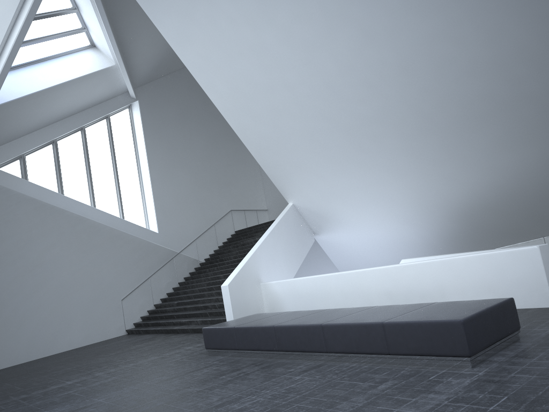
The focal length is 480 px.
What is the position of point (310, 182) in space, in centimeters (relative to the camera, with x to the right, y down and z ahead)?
(121, -80, 1590)

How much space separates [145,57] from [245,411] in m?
16.8

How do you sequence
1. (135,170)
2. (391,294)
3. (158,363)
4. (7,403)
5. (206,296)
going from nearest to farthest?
(7,403) → (158,363) → (391,294) → (206,296) → (135,170)

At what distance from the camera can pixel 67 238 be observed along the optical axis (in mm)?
16461

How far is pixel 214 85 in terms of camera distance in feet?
44.8

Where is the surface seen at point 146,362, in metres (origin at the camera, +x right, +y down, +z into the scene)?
(-2.75, 3.37, 10.22)

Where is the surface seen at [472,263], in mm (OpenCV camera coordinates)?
(3883, 1122, 9343)

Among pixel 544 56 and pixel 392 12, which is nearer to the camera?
pixel 544 56

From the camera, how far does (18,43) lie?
1172 centimetres

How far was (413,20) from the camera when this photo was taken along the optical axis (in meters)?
8.61

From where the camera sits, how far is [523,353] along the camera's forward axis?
5796 mm

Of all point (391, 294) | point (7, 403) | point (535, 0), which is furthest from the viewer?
point (391, 294)

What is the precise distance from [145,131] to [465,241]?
1367cm

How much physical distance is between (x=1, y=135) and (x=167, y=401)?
39.0ft

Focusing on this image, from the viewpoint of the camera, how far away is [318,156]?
14.3m

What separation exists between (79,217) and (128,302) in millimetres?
3696

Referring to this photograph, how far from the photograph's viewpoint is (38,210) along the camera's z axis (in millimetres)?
15806

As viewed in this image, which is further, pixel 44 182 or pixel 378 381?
pixel 44 182

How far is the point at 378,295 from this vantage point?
1108cm

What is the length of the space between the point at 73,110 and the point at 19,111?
2.91 metres

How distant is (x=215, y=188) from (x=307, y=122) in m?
11.5

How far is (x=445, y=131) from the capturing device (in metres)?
10.7

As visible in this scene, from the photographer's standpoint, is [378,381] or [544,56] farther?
[544,56]
